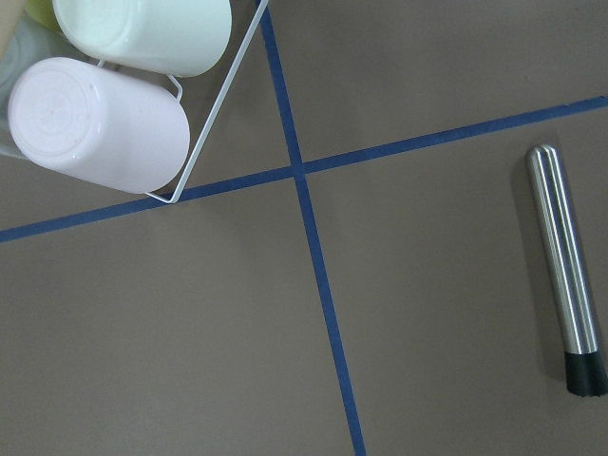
Q1. For this image, determine the depth of the point at (63, 166). Answer in inches.
A1. 8.9

Q2. Camera-to-point at (113, 87) range in inches?
A2. 9.1

Q3. What distance separates the point at (15, 173) from the camera in inches?
A3. 15.2

Q4. For this image, determine the depth of the point at (430, 90). Answer in inches.
A4. 14.8

Q5. distance from camera to the point at (510, 391) in inches?
A5. 15.0

Q6. distance camera the point at (79, 371)
Answer in inches.
A6. 15.4

